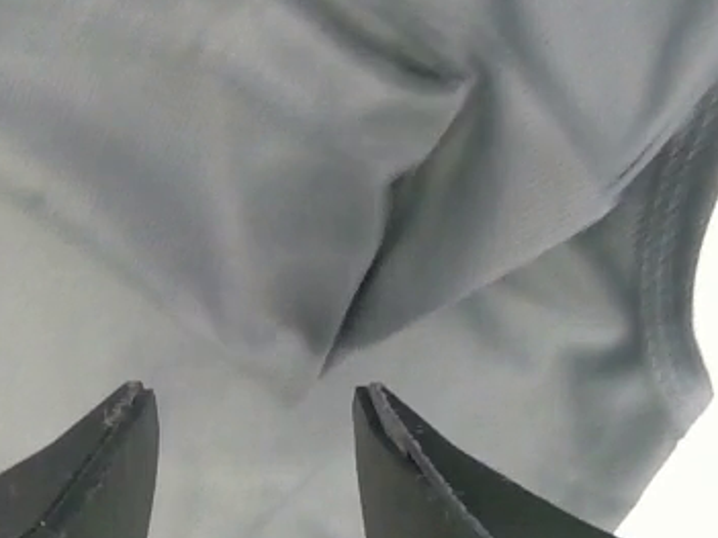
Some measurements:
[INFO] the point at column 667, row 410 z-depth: 213 millimetres.
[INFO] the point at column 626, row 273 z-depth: 194 millimetres.
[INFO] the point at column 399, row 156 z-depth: 178 millimetres.
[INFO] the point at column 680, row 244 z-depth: 190 millimetres.
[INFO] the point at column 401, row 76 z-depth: 170 millimetres.
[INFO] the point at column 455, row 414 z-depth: 212 millimetres.
